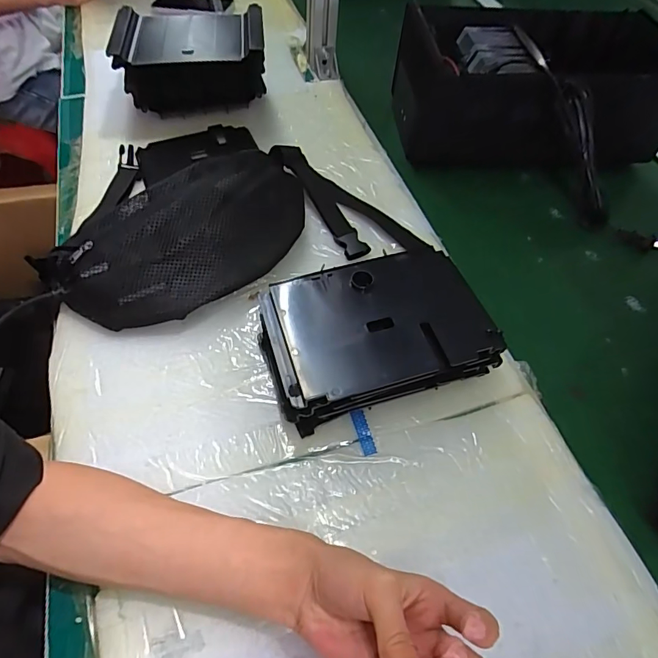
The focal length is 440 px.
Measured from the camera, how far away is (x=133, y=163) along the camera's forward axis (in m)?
0.58

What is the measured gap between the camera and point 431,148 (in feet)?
2.03

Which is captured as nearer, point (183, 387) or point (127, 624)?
point (127, 624)

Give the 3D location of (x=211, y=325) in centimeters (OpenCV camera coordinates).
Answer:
(-12.0, -0.4, 45.1)

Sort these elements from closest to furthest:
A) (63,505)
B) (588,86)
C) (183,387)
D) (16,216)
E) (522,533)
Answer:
(63,505), (522,533), (183,387), (588,86), (16,216)

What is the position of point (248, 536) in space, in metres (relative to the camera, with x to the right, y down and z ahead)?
(-0.056, 0.144, 0.306)

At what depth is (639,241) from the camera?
55.1 centimetres

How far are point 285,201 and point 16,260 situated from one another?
3.231 feet

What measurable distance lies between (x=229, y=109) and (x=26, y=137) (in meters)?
0.81

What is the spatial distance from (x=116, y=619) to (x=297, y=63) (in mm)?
807

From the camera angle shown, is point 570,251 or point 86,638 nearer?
point 86,638

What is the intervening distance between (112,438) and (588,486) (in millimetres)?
409

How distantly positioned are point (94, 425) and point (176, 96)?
1.514 ft

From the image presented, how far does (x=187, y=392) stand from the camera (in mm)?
409

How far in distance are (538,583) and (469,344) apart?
18.7cm

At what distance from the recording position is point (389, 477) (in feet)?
1.21

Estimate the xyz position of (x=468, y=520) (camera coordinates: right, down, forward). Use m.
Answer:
(0.112, 0.154, 0.355)

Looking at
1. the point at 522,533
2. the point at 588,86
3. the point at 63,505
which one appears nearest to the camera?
the point at 63,505

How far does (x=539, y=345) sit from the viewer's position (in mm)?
461

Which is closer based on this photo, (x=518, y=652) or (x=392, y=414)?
(x=518, y=652)

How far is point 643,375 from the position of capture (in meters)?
0.45

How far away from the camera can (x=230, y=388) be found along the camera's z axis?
412 millimetres

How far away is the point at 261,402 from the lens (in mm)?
406
